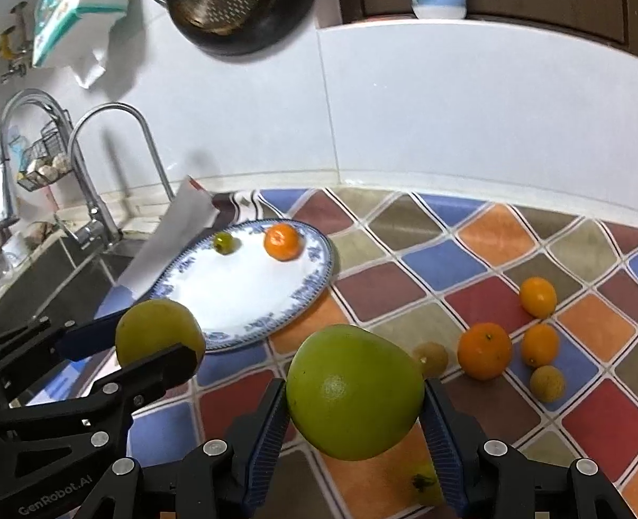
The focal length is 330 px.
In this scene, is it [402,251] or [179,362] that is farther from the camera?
[402,251]

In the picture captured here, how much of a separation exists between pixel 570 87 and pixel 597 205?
142 mm

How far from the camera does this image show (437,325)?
10.02 inches

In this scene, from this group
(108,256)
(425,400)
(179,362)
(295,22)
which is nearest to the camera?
(425,400)

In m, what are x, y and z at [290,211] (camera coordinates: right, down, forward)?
(-0.038, -0.064, 0.434)

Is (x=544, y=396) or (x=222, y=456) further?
(x=544, y=396)

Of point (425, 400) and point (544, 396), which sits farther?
point (544, 396)

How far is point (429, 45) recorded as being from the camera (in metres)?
0.27

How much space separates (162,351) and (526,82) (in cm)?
37.5

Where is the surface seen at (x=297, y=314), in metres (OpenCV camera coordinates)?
(-0.019, 0.048, 0.281)

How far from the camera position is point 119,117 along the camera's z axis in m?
0.51

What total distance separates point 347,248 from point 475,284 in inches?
5.81

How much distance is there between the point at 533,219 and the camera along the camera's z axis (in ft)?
0.97

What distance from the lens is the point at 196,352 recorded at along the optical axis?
154 mm

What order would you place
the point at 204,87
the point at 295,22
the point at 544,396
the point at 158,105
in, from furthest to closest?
1. the point at 158,105
2. the point at 204,87
3. the point at 295,22
4. the point at 544,396

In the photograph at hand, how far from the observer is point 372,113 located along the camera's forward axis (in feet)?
1.14

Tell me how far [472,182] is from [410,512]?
13.23 inches

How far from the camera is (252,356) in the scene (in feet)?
0.87

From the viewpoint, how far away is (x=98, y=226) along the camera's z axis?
1.802ft

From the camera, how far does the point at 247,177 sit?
478 mm

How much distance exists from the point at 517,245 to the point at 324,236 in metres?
0.22

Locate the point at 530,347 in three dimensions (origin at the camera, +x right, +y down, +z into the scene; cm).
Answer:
(15.3, 6.1, 19.6)

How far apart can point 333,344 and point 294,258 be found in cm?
26.8
